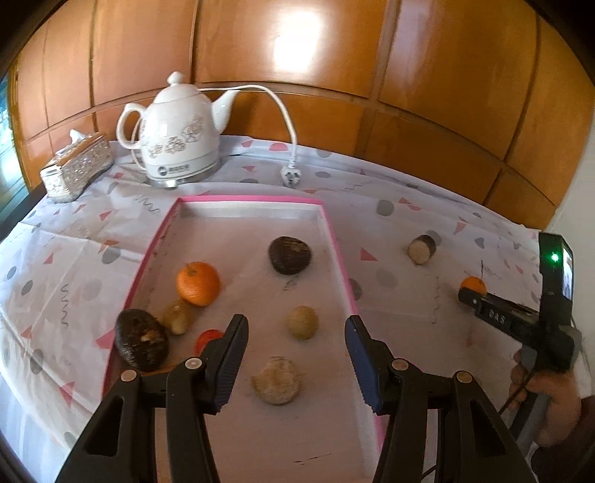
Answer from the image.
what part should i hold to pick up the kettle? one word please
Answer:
handle
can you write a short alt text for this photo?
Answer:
a robot gripper reaches over a table with a shallow tray of produce while someone holds another device at the right.
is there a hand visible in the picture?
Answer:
yes, at the right edge
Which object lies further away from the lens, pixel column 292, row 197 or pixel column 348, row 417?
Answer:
That would be pixel column 292, row 197.
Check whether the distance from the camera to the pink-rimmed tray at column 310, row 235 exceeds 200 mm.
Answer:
yes
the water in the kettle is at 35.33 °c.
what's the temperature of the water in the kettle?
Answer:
35.33 °c
